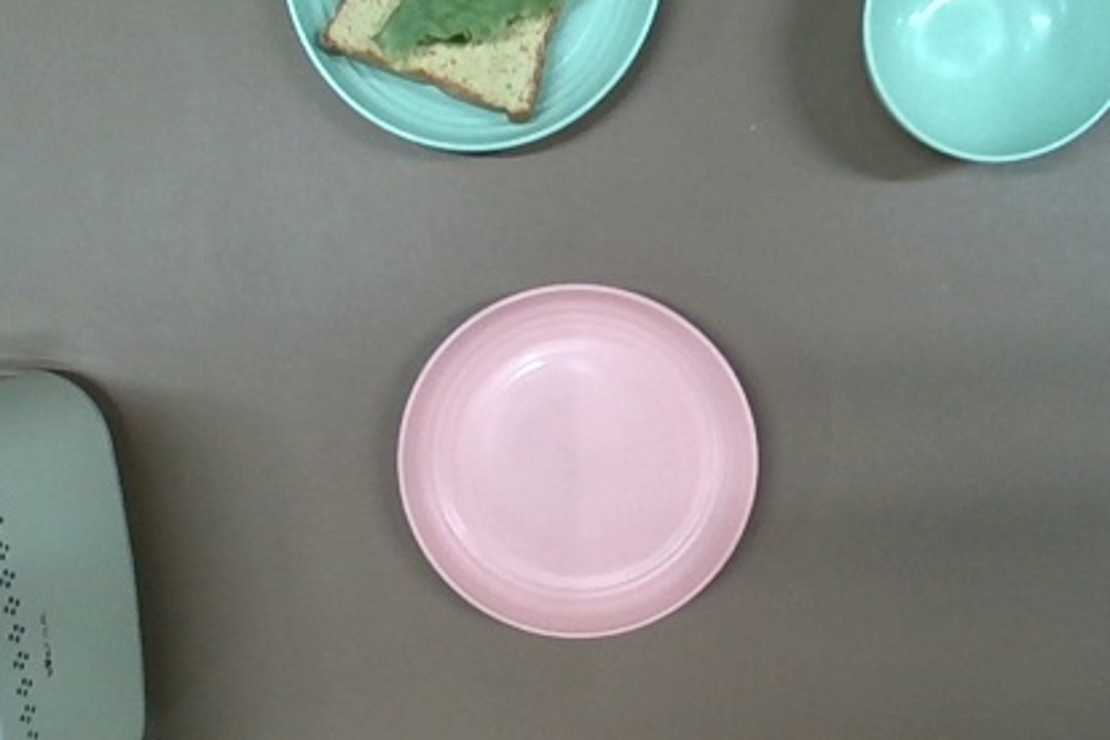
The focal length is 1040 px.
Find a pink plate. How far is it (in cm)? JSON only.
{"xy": [577, 462], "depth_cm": 59.6}
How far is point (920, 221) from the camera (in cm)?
56.6
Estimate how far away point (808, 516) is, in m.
0.596
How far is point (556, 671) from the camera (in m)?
0.619
